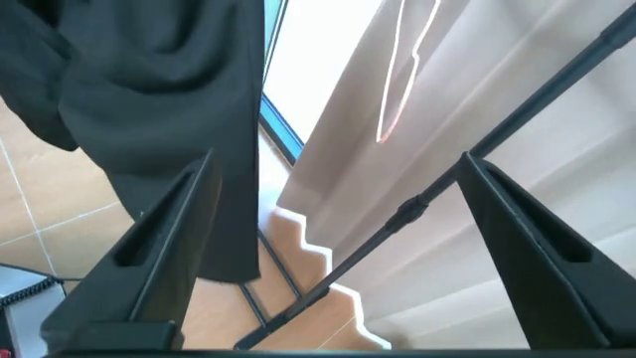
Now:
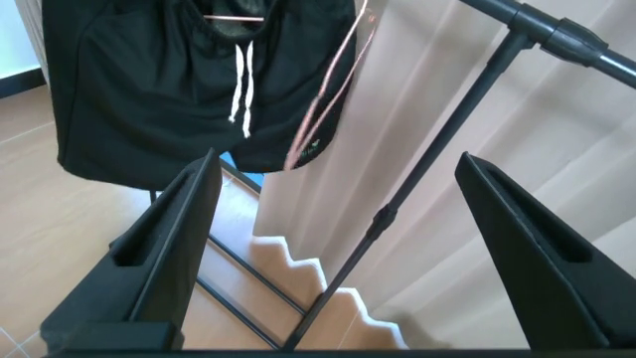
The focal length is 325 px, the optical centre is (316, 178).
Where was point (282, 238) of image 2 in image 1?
[304, 217]
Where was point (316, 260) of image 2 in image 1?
[329, 250]
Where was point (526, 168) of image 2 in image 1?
[596, 210]
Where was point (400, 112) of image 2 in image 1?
[465, 113]
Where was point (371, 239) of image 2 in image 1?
[389, 231]
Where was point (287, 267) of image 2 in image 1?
[299, 247]
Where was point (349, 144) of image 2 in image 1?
[398, 134]
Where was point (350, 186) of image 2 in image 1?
[386, 182]
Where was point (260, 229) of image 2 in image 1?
[285, 201]
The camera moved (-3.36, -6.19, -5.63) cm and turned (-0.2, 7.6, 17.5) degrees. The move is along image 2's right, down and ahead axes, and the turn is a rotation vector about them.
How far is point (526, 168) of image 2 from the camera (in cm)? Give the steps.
Same point in image 1: (596, 210)
Lens distortion: small
With the camera's turn undone = (596, 210) rotated by (0.2, -7.6, -17.5) degrees = (526, 134)
Parallax in y = 134 - 168 = -34 px
Pixels from centre = 134 - 178 = -44 px
Depth = (focal length · move down - pixels from centre · move ahead) / parallax = (325 · (-6.19) - (-44) · (-5.63)) / (-34) = (-2011.75 - 247.72) / (-34) = -2259.47 / (-34) = 66.5 cm
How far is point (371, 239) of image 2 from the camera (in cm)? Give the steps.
Same point in image 1: (389, 231)
Lens distortion: small
With the camera's turn undone = (389, 231) rotated by (0.2, -7.6, -17.5) degrees = (357, 211)
Parallax in y = 211 - 239 = -28 px
Pixels from centre = 211 - 178 = 33 px
Depth = (focal length · move down - pixels from centre · move ahead) / parallax = (325 · (-6.19) - 33 · (-5.63)) / (-28) = (-2011.75 - (-185.79)) / (-28) = -1825.96 / (-28) = 65.2 cm
